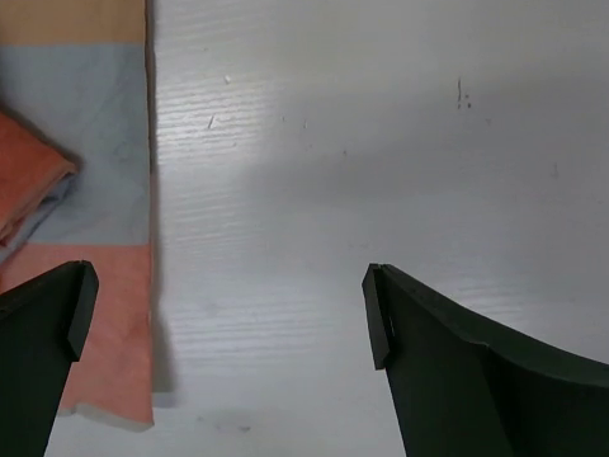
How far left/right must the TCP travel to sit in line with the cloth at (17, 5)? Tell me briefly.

10.6 cm to the left, approximately.

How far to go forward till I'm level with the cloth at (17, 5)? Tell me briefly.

Roughly 14.7 cm ahead of the tips.

